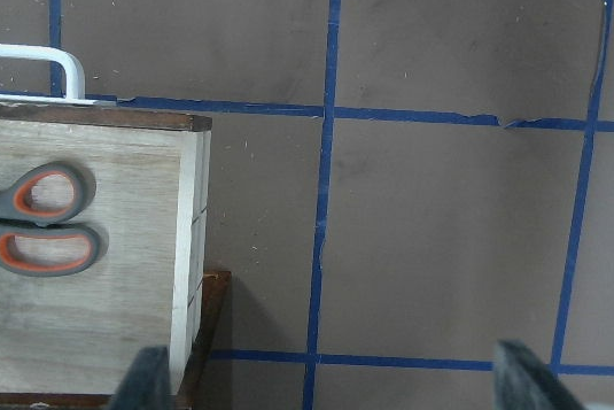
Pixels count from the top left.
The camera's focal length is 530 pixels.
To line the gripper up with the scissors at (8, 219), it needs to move 205 mm to the left.
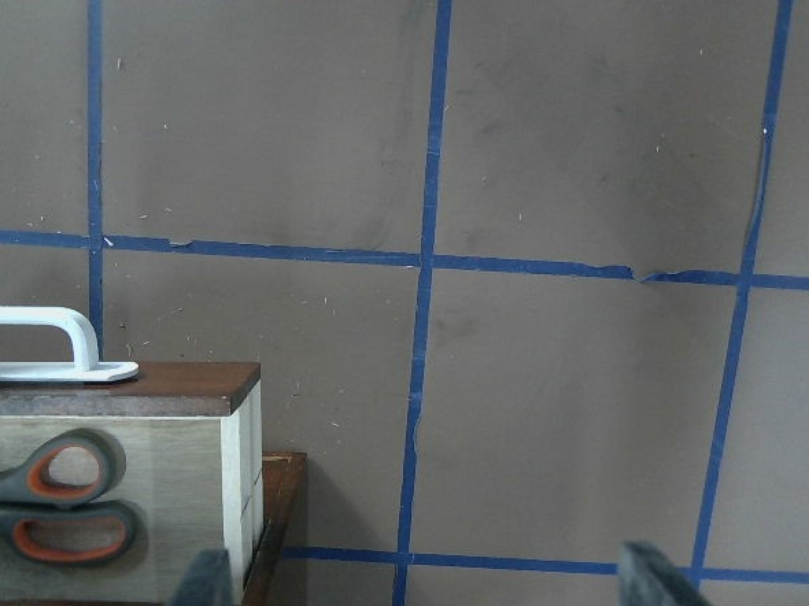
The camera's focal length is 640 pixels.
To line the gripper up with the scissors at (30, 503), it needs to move 178 mm to the left.
